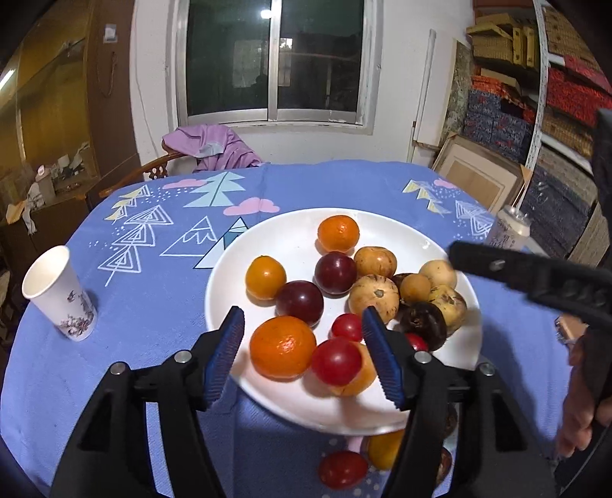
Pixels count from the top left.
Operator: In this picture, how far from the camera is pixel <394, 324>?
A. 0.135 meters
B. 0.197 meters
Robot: B.
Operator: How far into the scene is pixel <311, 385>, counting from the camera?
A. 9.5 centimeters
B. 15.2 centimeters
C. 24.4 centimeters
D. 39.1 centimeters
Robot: B.
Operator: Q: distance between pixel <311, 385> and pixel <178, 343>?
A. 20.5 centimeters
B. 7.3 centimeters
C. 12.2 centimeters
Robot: C.
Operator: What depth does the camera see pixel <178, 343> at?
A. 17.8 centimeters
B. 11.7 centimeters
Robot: A.
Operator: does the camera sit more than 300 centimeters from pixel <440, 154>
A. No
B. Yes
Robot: A.
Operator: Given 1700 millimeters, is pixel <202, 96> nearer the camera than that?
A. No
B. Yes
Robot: B.
